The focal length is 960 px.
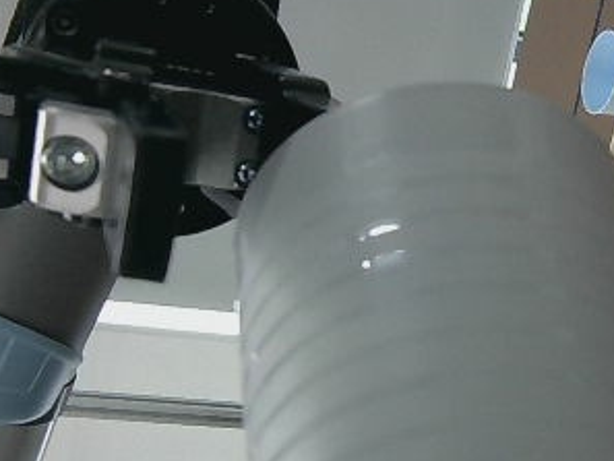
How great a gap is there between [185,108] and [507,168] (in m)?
0.081

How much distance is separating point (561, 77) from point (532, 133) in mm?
1067

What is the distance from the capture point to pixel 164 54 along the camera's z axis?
24.9cm

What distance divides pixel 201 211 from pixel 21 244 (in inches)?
5.54

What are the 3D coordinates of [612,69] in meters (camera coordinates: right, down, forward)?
(0.278, -0.147, 0.856)

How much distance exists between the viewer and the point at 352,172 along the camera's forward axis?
142 millimetres

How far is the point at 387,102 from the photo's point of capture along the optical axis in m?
0.149

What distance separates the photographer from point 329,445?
0.394 ft

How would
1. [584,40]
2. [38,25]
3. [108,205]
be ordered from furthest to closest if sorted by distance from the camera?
[584,40]
[38,25]
[108,205]

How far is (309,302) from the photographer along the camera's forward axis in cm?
13.5

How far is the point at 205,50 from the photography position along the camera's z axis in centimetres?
25.3

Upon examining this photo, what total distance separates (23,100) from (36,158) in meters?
0.010

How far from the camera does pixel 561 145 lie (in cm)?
14.4

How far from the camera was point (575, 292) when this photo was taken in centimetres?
12.6

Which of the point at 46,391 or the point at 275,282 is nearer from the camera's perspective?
the point at 275,282

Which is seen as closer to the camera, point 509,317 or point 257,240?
point 509,317

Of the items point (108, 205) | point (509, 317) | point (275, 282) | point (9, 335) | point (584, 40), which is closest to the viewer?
point (509, 317)

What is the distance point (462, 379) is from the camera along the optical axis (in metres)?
0.116

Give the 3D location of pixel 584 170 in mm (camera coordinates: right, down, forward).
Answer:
(42, -9, 144)

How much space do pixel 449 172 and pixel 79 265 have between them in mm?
272

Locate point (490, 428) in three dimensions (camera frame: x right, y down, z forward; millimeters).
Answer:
(22, 23, 112)

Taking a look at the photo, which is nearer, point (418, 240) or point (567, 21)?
point (418, 240)

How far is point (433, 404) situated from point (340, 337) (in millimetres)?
18
